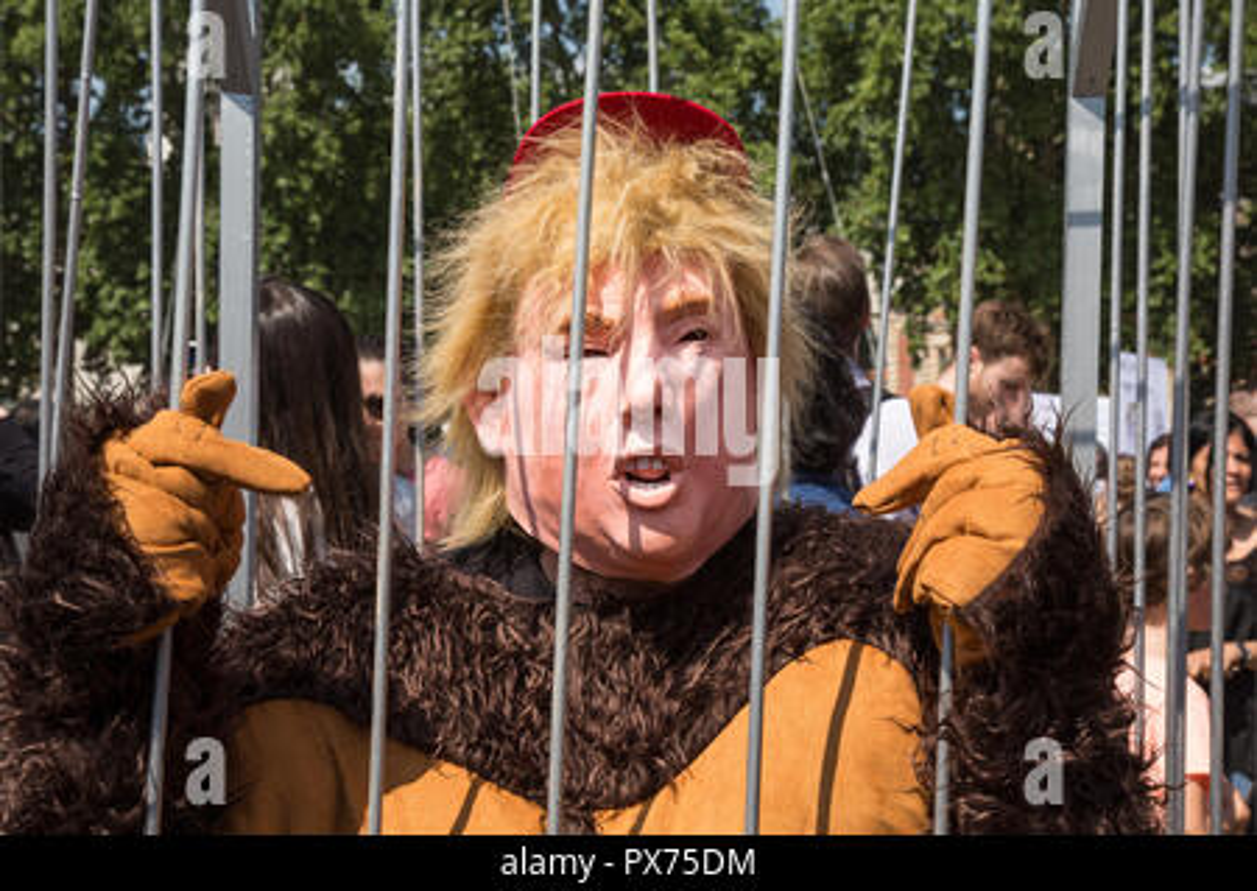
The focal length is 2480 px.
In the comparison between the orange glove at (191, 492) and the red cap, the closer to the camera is the orange glove.
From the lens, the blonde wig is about 161 cm away.
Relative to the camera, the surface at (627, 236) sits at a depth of 161 cm.
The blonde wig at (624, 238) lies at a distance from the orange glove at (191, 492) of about 34 cm.
